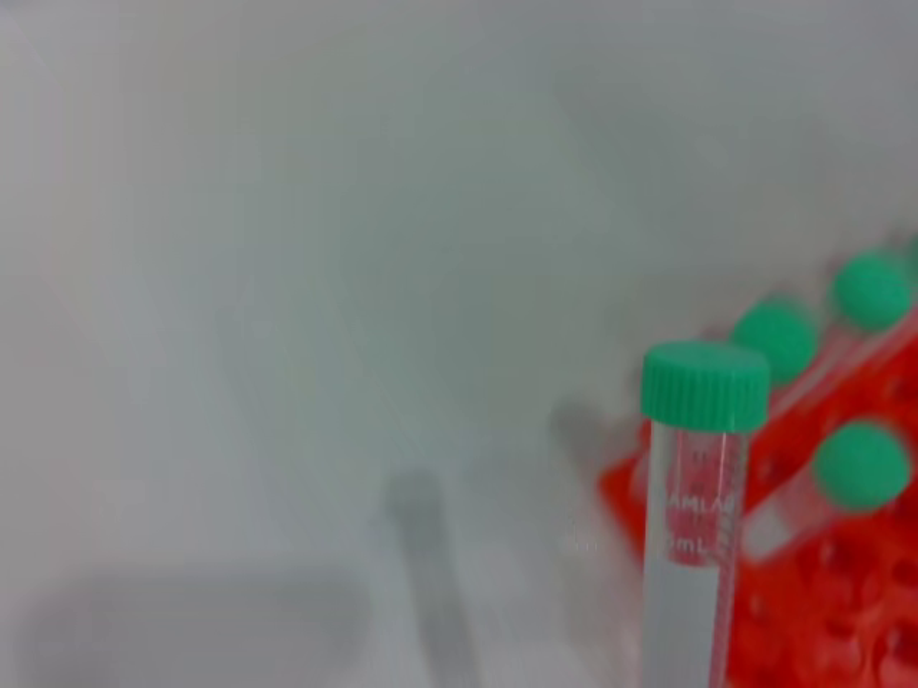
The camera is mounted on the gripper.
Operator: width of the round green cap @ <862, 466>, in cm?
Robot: 2.2 centimetres
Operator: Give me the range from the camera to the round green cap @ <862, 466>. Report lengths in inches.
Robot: 8.6 inches
